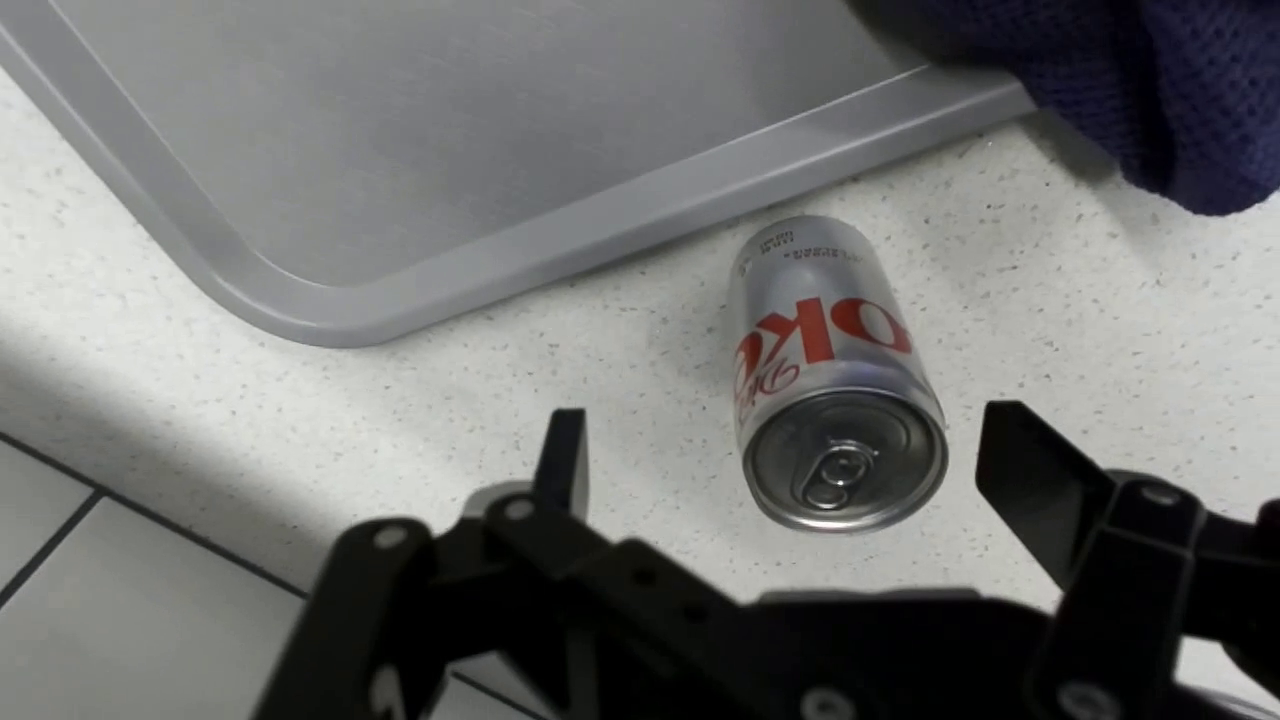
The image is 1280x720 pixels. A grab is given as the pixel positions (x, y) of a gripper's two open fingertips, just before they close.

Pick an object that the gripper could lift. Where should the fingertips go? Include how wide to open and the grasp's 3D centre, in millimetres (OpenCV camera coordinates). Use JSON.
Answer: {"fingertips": [[704, 415], [963, 369]], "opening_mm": 75, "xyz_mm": [54, 12, 215]}

